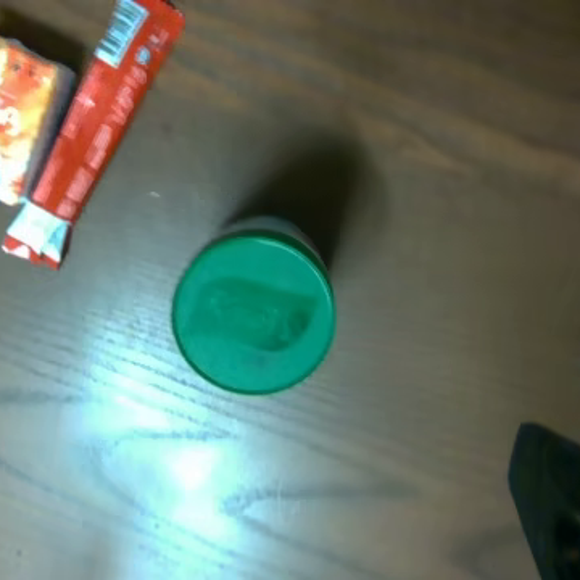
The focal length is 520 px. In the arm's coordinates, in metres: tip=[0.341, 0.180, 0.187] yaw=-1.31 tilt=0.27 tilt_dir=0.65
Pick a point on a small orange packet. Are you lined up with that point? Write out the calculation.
Small orange packet: pixel (8, 87)
Spot straight below the gripper: (263, 326)
Offset right in the picture ≈ -0.128 m
Offset up in the picture ≈ 0.102 m
Picture right, in the arm's axes = (cos(yaw), sin(yaw)) = (cos(-1.31), sin(-1.31)) = (0.258, -0.966)
Picture up, in the arm's axes = (-sin(yaw), cos(yaw)) = (0.966, 0.258)
Move = offset right × picture right + offset up × picture up = -0.128 × (0.258, -0.966) + 0.102 × (0.966, 0.258) = (0.066, 0.150) m
Target = tip + move = (0.341, 0.180) + (0.066, 0.150) = (0.407, 0.330) m
Length of the move = √(0.066² + 0.150²) = 0.164 m
Lined up (within 0.02 m)? 0.164 ≥ 0.02, so no
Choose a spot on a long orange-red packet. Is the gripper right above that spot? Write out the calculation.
Long orange-red packet: pixel (145, 29)
Spot straight below the gripper: (263, 326)
Offset right in the picture ≈ -0.064 m
Offset up in the picture ≈ 0.132 m
Picture right, in the arm's axes = (cos(yaw), sin(yaw)) = (cos(-1.31), sin(-1.31)) = (0.258, -0.966)
Picture up, in the arm's axes = (-sin(yaw), cos(yaw)) = (0.966, 0.258)
Move = offset right × picture right + offset up × picture up = -0.064 × (0.258, -0.966) + 0.132 × (0.966, 0.258) = (0.111, 0.096) m
Target = tip + move = (0.341, 0.180) + (0.111, 0.096) = (0.452, 0.276) m
Length of the move = √(0.111² + 0.096²) = 0.147 m
Lined up (within 0.02 m)? 0.147 ≥ 0.02, so no
